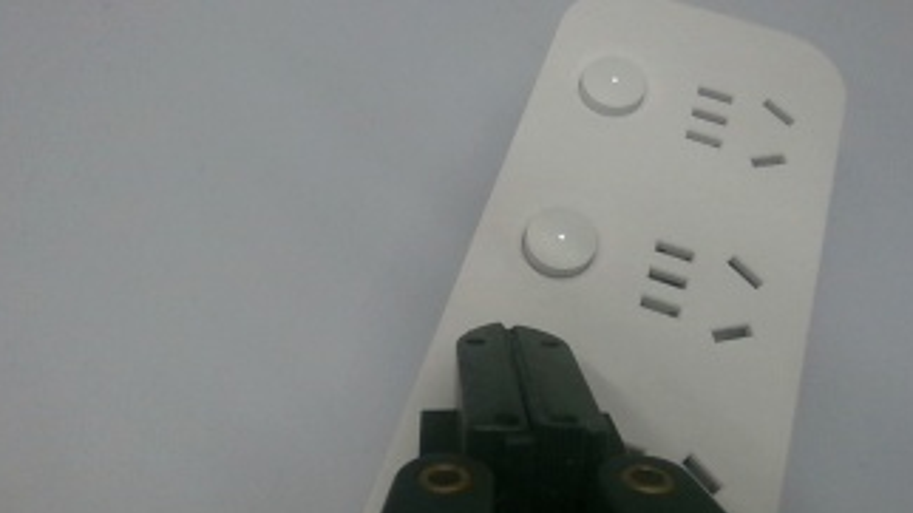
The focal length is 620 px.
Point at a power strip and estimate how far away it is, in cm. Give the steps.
Position in the image: (744, 213)
Opposite edges: (464, 263), (808, 323)
Size in pixels = √((808 − 464)² + (323 − 263)²) = 349 px
Physical size ≈ 6.8 cm
Distance from the camera = focal length × physical size / size in pixels = 620 × 6.8 / 349 = 12.1 cm
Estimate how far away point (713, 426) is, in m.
0.111
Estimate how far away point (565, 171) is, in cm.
13.1
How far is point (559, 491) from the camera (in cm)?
7.2
